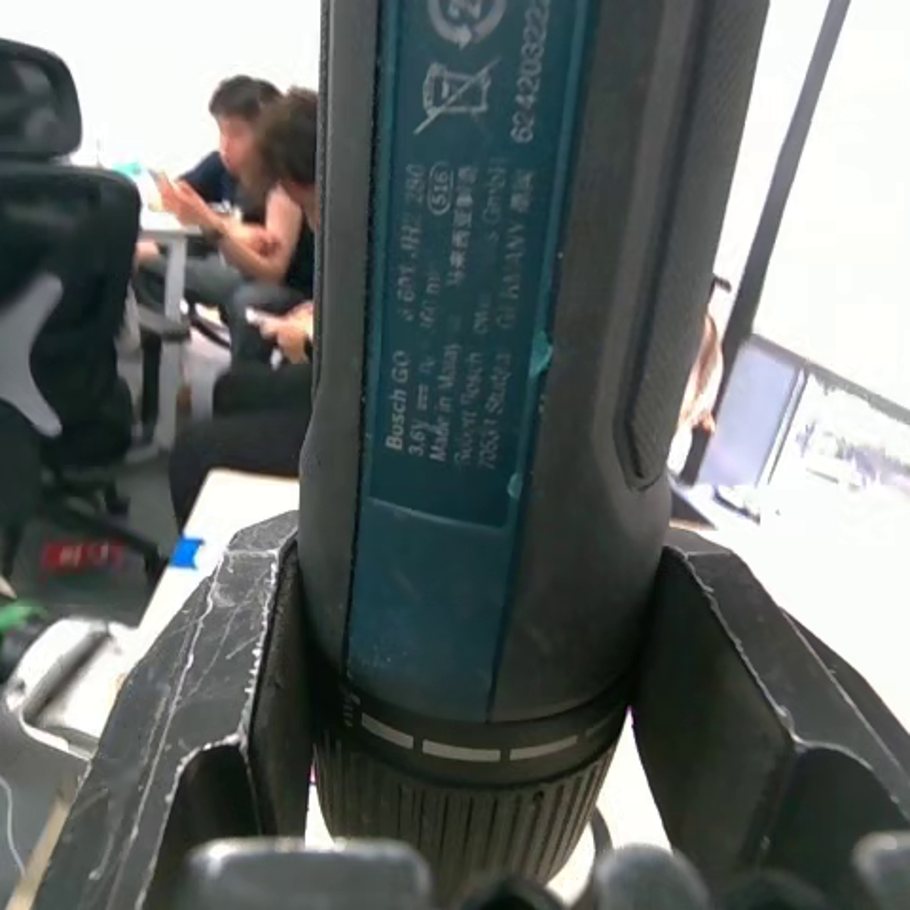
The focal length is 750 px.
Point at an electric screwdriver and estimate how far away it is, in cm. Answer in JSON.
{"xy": [527, 160], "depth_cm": 5.5}
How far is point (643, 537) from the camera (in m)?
0.068
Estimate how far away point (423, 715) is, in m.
0.072
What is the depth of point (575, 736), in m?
0.077
